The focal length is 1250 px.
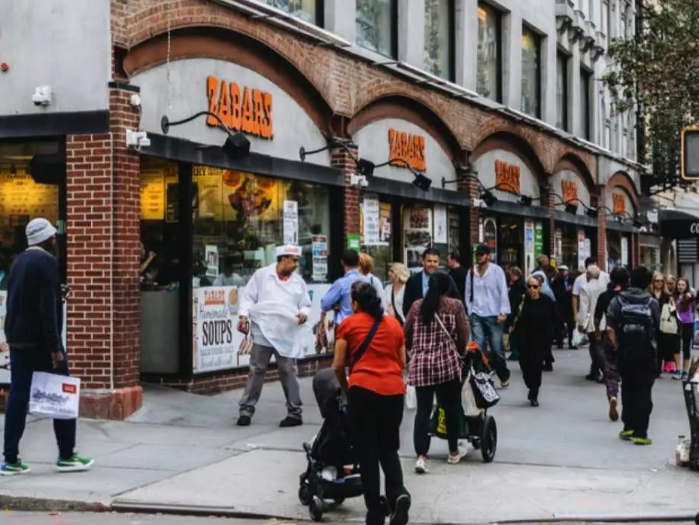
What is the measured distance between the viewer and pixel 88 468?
10426 millimetres

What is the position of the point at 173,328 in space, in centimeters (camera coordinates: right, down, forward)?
(-215, 81, 1517)

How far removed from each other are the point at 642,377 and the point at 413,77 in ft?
34.7

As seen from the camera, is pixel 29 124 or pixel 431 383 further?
pixel 29 124

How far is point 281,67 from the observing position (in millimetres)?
17461

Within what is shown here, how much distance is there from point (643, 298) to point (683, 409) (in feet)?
12.3

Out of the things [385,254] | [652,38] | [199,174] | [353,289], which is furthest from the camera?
[652,38]

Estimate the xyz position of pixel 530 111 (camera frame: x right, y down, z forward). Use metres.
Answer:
(4.53, -3.79, 31.67)

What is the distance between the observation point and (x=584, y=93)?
37.9 metres

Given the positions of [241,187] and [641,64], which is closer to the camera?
[241,187]

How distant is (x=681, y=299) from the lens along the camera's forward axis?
21240 millimetres

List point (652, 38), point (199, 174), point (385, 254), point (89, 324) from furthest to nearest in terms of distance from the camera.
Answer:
point (652, 38), point (385, 254), point (199, 174), point (89, 324)

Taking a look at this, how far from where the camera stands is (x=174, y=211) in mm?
15294

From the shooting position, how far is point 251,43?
54.2 ft

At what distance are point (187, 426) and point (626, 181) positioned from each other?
1217 inches

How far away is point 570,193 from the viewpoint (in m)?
34.5

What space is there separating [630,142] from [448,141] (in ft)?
67.1

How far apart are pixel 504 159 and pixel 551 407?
13.8 meters

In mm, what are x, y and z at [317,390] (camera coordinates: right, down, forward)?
(-231, 933, 9102)

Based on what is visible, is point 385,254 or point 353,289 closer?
point 353,289

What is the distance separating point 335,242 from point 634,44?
451 inches

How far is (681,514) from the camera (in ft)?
30.6

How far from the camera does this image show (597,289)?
20061 millimetres
